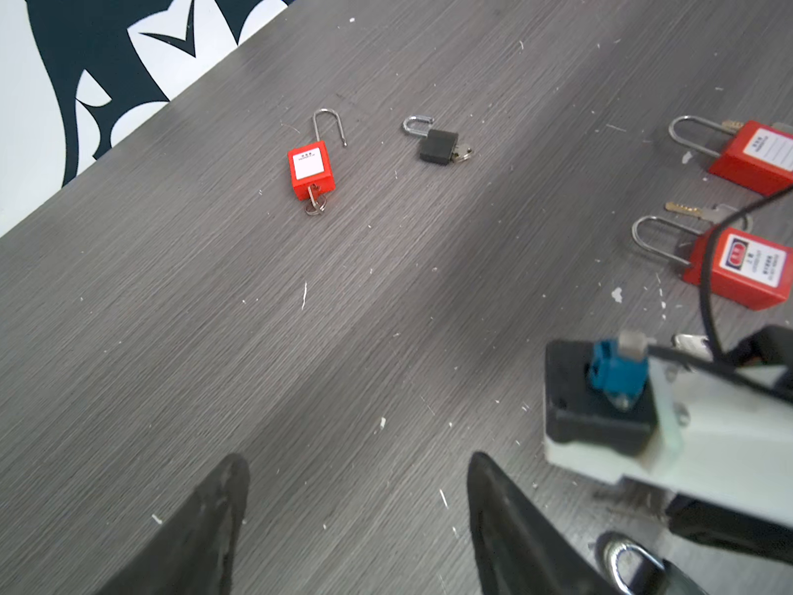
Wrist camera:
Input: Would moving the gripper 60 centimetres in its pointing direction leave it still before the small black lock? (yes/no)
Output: No.
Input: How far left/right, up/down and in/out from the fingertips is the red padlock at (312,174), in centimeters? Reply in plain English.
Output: 3.4 centimetres to the left, 3.3 centimetres up and 26.5 centimetres forward to reach the red padlock at (312,174).
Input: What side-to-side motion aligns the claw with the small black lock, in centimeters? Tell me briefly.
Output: Around 8.4 centimetres to the right.
